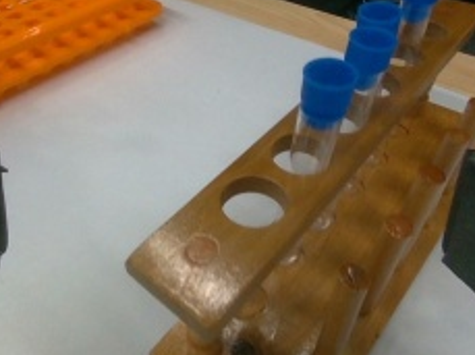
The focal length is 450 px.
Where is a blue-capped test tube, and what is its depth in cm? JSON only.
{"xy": [328, 73], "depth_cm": 14.2}
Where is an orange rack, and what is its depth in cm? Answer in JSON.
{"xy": [17, 28], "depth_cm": 35.4}
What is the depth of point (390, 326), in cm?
20.3
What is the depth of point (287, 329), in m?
0.190
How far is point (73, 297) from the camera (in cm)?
22.6
